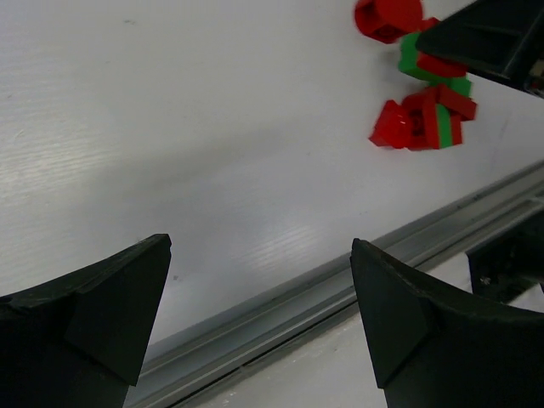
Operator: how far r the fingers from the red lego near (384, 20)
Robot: 10.5 inches
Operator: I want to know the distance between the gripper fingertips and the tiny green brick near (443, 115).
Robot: 11.5 inches
